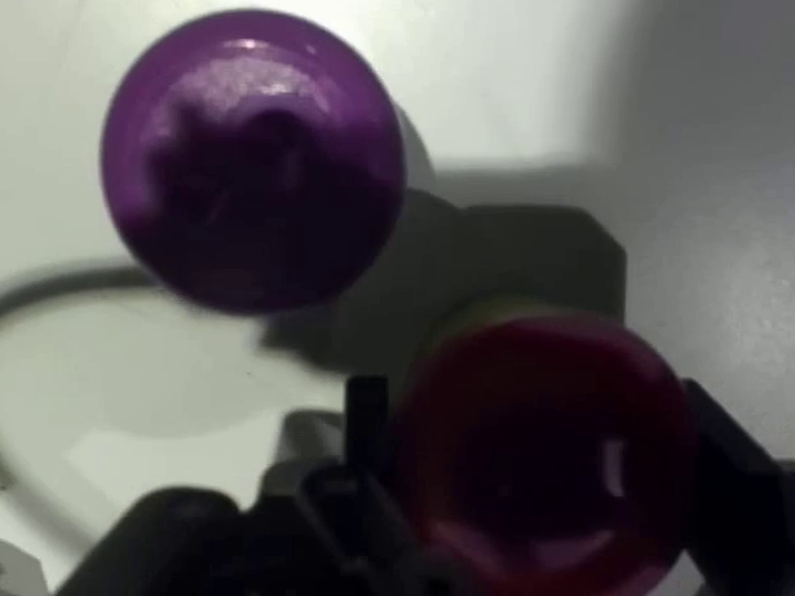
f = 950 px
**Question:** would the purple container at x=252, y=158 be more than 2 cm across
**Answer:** Yes.

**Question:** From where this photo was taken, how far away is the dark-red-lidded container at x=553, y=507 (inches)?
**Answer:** 5.8 in.

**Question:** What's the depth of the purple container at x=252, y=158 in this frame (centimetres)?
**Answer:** 13.6 cm.

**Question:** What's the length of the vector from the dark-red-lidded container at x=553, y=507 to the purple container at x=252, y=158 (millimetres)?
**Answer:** 71 mm.

